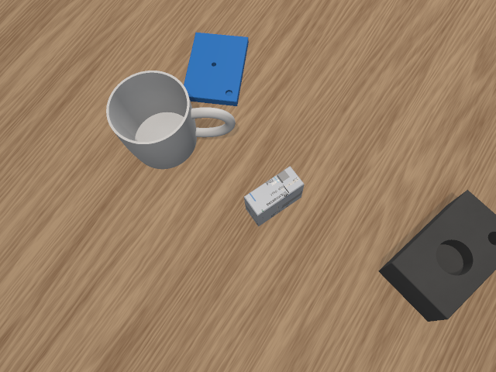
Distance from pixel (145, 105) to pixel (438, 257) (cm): 32.7
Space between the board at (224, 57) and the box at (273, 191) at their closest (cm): 10.5
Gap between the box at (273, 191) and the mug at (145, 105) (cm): 6.8
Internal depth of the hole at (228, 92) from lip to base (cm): 0.4
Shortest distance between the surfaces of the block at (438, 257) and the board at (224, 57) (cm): 22.8
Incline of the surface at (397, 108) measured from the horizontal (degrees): 0
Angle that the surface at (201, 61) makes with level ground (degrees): 0
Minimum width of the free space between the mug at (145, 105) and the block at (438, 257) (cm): 19.5
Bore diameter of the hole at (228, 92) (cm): 0.8
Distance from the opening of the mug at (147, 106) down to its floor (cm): 6.9
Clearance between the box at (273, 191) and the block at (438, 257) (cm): 10.3
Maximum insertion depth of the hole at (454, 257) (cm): 1.9
